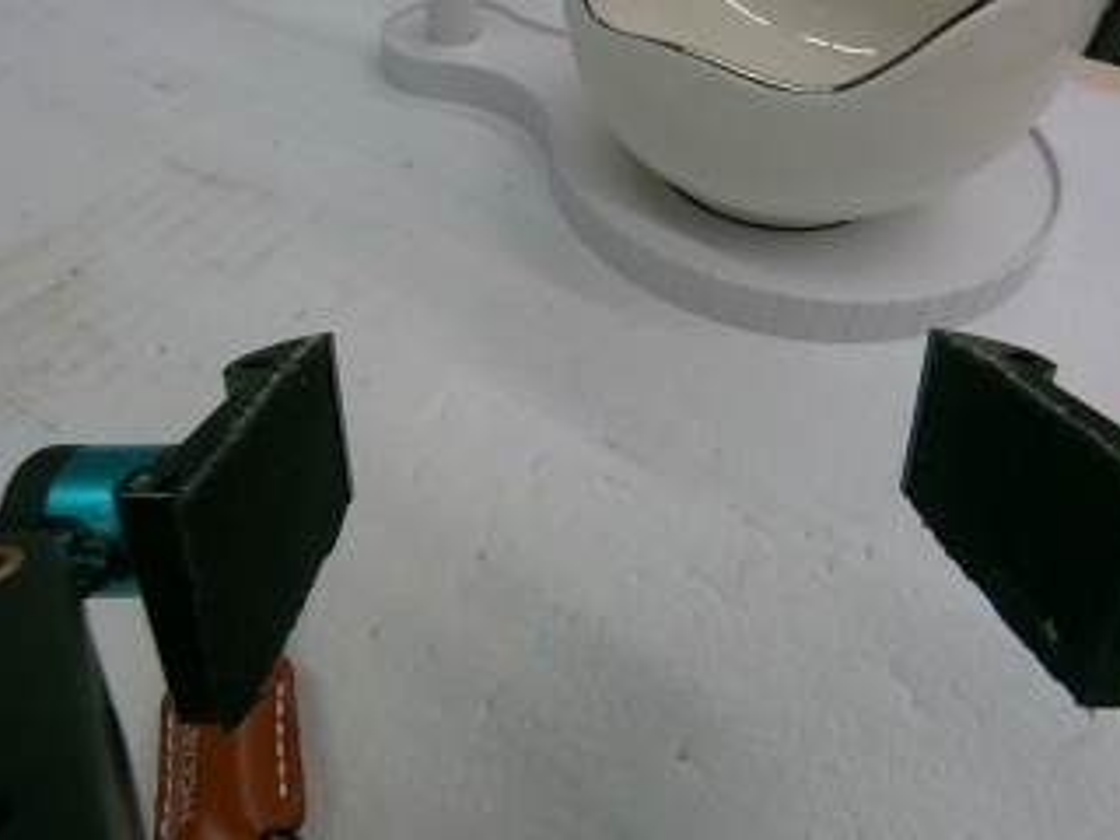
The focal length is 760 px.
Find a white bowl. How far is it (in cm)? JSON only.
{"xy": [810, 110], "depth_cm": 16.7}
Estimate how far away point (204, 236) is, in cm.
23.6
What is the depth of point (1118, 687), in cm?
7.6
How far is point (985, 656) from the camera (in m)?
0.153
